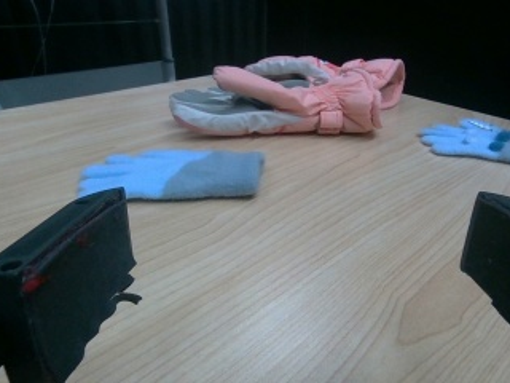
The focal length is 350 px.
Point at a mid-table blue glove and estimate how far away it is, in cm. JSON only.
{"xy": [172, 173], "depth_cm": 25.8}
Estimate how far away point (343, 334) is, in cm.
15.2
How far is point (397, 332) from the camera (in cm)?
15.3
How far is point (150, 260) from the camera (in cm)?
19.0
